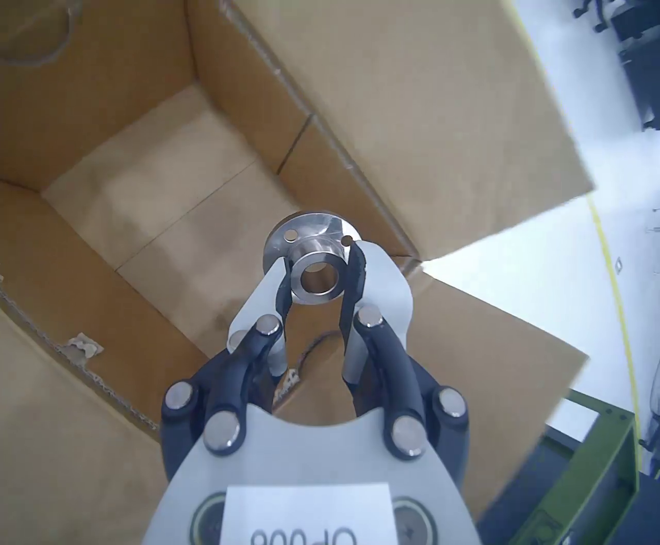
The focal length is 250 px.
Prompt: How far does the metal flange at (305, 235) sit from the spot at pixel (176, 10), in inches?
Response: 9.2 inches

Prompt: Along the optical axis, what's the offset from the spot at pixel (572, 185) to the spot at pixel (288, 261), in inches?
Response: -1.0 inches

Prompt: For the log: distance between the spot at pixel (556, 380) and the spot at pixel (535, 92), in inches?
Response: 6.5 inches

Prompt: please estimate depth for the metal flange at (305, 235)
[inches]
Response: 4.9 inches

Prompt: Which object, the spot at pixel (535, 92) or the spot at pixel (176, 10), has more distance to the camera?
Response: The spot at pixel (176, 10)

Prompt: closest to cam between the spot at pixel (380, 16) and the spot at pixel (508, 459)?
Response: The spot at pixel (508, 459)

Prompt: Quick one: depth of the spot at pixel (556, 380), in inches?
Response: 5.0 inches

